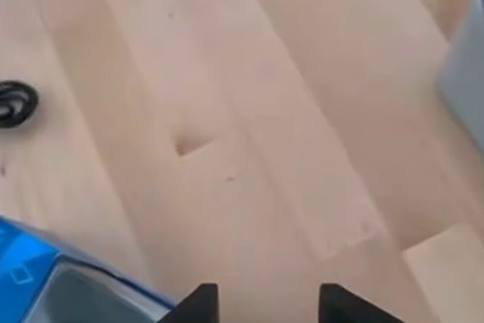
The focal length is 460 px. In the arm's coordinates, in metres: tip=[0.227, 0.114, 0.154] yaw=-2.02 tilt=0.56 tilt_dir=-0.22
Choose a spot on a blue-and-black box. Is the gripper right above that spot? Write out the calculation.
Blue-and-black box: at (19, 309)
Going straight down, the gripper lands at: (287, 308)
Offset right in the picture ≈ -0.128 m
Offset up in the picture ≈ -0.002 m
Picture right, in the arm's axes = (cos(yaw), sin(yaw)) = (cos(-2.02), sin(-2.02)) = (-0.434, -0.901)
Picture up, in the arm's axes = (-sin(yaw), cos(yaw)) = (0.901, -0.434)
Move = offset right × picture right + offset up × picture up = -0.128 × (-0.434, -0.901) + (-0.002) × (0.901, -0.434) = (0.054, 0.116) m
Goal = tip + move = (0.227, 0.114) + (0.054, 0.116) = (0.281, 0.230) m
Distance to move = √(0.054² + 0.116²) = 0.128 m
Lined up (within 0.02 m)? 0.128 ≥ 0.02, so no
